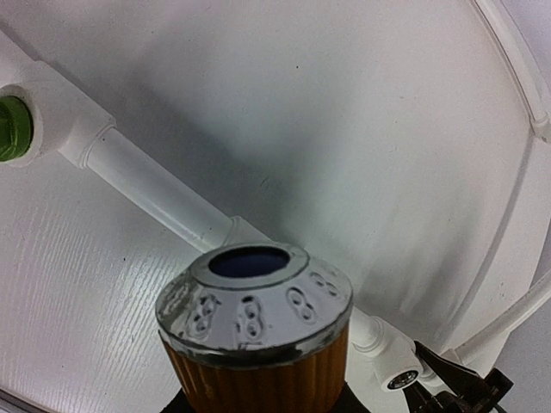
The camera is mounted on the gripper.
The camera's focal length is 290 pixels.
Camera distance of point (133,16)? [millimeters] 148 mm
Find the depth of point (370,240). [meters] 0.225 m
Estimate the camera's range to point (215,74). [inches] 6.7 in
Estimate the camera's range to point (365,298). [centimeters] 23.1 cm
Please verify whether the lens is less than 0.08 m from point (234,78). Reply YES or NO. NO
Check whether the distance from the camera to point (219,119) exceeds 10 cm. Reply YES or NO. YES
